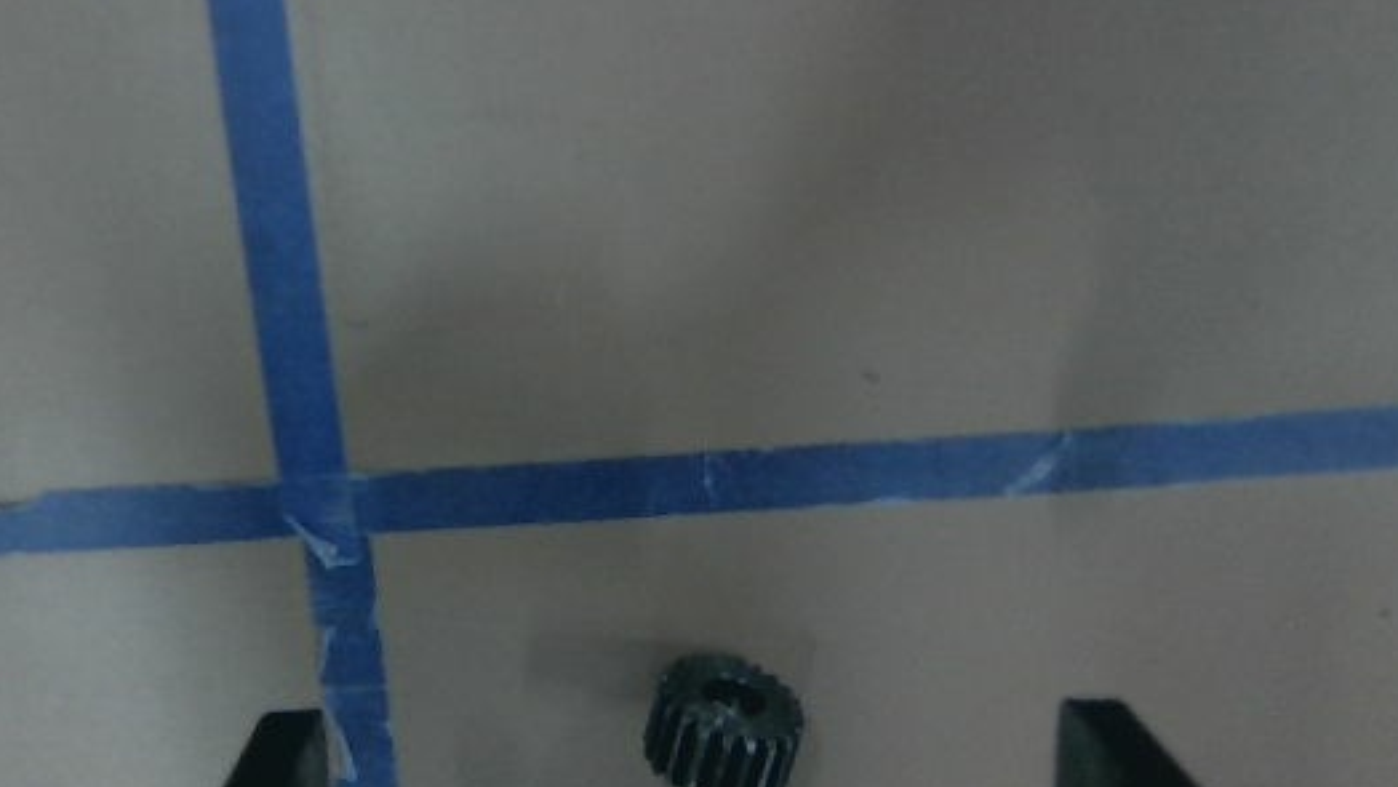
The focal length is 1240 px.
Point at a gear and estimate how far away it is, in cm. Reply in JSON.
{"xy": [727, 721], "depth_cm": 17.9}
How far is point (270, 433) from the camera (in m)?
0.179
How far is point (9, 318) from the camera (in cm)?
17.4
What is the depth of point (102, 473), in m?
0.181
